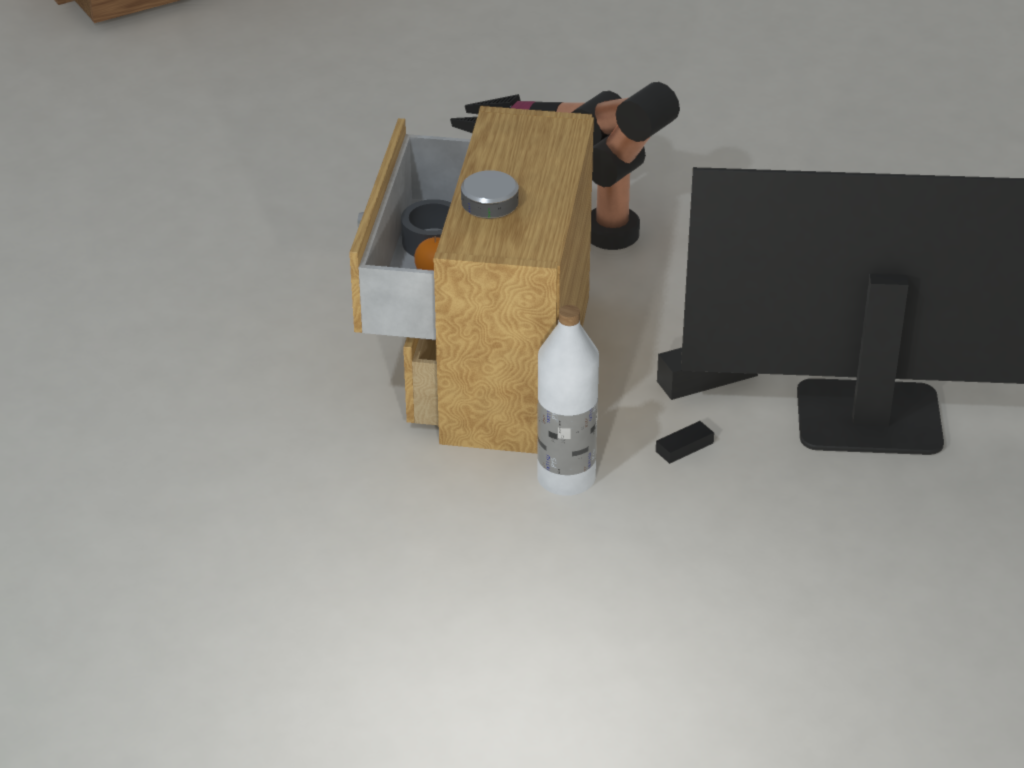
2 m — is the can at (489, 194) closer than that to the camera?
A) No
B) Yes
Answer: A
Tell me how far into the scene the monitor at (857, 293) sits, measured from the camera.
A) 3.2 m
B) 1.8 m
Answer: A
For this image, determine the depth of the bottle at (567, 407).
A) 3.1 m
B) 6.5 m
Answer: A
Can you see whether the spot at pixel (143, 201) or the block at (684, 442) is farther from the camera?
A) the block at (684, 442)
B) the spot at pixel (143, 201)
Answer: B
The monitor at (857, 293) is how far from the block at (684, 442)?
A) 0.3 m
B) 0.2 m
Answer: A
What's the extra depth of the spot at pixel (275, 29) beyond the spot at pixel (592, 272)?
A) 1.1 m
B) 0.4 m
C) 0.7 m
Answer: C
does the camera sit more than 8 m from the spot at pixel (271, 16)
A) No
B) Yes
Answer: A
